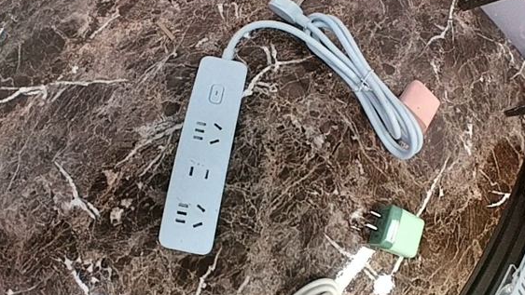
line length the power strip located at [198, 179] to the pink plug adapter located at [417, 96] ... 9.5 inches
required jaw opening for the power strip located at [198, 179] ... 1.7 inches
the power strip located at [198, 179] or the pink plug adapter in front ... The power strip
